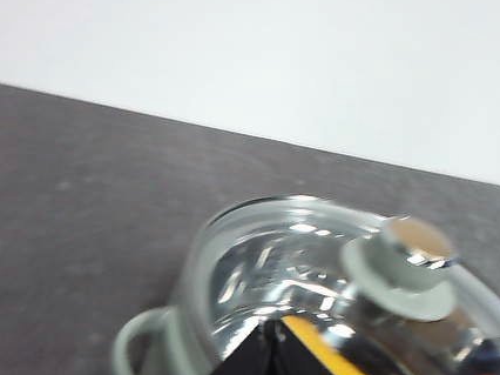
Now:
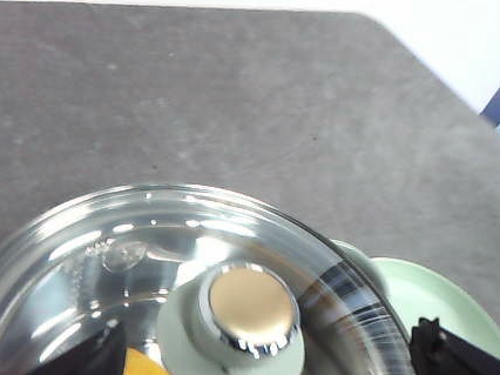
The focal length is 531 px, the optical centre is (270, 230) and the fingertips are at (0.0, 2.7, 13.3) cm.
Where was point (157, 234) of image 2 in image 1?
[330, 241]
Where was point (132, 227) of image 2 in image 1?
[312, 229]
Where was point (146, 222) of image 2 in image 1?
[324, 227]
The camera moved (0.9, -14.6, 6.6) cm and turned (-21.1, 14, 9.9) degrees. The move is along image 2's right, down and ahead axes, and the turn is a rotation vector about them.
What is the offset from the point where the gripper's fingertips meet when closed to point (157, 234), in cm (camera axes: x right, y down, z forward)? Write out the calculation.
Match in image 1: (330, 241)
Lens distortion: small
With the camera's turn undone = (330, 241) rotated by (21.1, -14, -9.9) degrees = (181, 38)
Disparity in y = 38 - 234 = -196 px
Pixels from centre = 38 - 230 = -192 px
Depth = (focal length * move down - pixels from centre * move ahead) / disparity = (531 * (-14.6) - (-192) * 6.6) / (-196) = (-7752.6 - (-1267.2)) / (-196) = -6485.4 / (-196) = 33.1 cm
Right of the camera = (x - centre x) * depth / focal length = (157 - 270) * 33.1 / 531 = -7.0 cm
Down from the camera = (y - centre y) * depth / focal length = (234 - 230) * 33.1 / 531 = 0.2 cm
Offset = (right, down, depth) - fingertips = (-7.0, 0.2, 33.1) - (0.0, 2.7, 13.3) = (-7.0, -2.5, 19.8) cm
Would closing now pinch that exact spot? no
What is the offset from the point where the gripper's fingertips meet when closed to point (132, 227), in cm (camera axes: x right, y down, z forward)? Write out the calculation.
Match in image 1: (312, 229)
Lens distortion: small
With the camera's turn undone = (312, 229) rotated by (21.1, -14, -9.9) degrees = (160, 27)
Disparity in y = 27 - 227 = -200 px
Pixels from centre = 27 - 230 = -203 px
Depth = (focal length * move down - pixels from centre * move ahead) / disparity = (531 * (-14.6) - (-203) * 6.6) / (-200) = (-7752.6 - (-1339.8)) / (-200) = -6412.8 / (-200) = 32.1 cm
Right of the camera = (x - centre x) * depth / focal length = (132 - 270) * 32.1 / 531 = -8.3 cm
Down from the camera = (y - centre y) * depth / focal length = (227 - 230) * 32.1 / 531 = -0.2 cm
Offset = (right, down, depth) - fingertips = (-8.3, -0.2, 32.1) - (0.0, 2.7, 13.3) = (-8.3, -2.9, 18.8) cm
Would closing now pinch that exact spot? no
